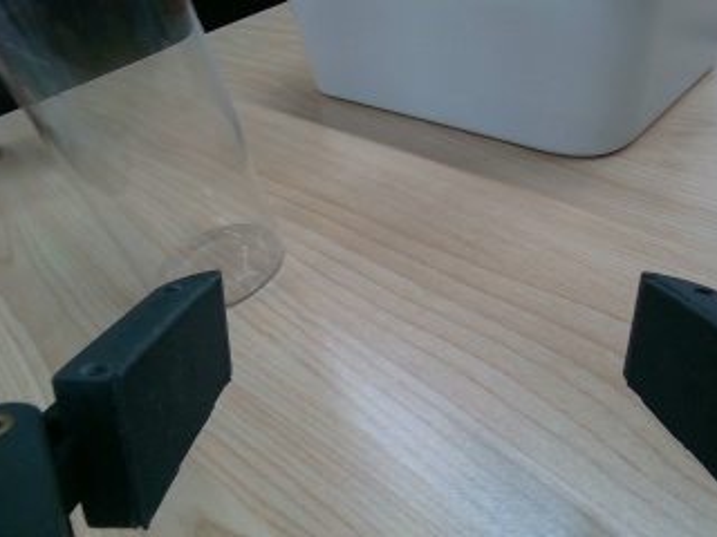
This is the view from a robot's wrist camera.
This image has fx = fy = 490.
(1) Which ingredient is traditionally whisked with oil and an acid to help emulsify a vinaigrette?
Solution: Mustard
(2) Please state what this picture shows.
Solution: The picture shows a robotic gripper's two dark jaws above a light wood-grain surface, with a clear cylindrical container and a pale bin-like object nearby.
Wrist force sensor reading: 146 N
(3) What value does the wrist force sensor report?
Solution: 146 N
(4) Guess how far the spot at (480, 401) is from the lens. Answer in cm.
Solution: 15.0
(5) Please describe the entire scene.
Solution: Two dark gripper jaws are open in the foreground over a surface with a pale wood grain. A transparent, round-based container stands at the upper left, and the lower part of a whitish, round-cornered object is visible at the upper right. The area of the surface between the jaws is empty.
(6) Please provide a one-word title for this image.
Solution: Gripper
